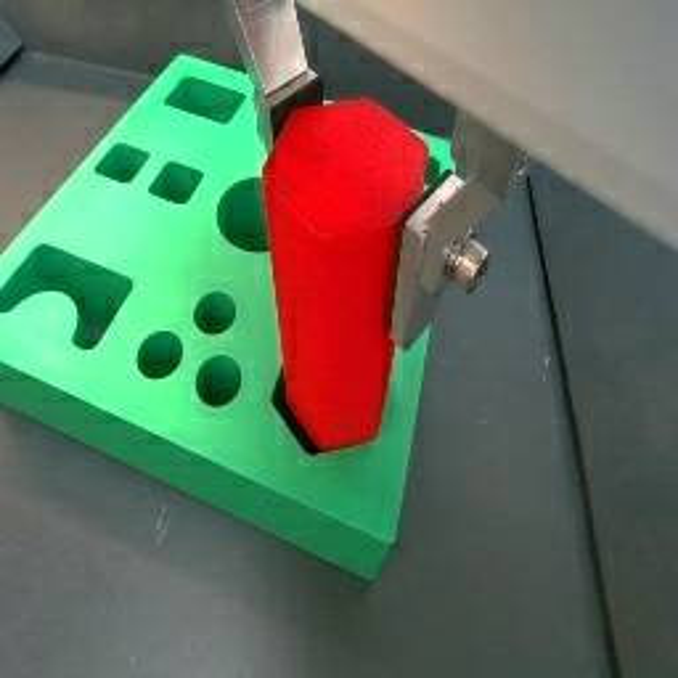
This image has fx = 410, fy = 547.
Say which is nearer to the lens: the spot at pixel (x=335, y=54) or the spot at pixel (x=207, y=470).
The spot at pixel (x=207, y=470)
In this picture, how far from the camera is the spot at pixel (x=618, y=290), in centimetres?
Roughly 26.9 centimetres
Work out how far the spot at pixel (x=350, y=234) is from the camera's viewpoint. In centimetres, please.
Roughly 11.6 centimetres
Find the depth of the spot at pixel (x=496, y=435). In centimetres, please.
Roughly 25.5 centimetres
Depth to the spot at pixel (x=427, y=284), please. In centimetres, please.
Roughly 12.0 centimetres
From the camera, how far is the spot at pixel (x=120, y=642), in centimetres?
Roughly 18.9 centimetres
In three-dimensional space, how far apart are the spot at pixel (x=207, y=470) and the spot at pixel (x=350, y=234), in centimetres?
Roughly 11.7 centimetres
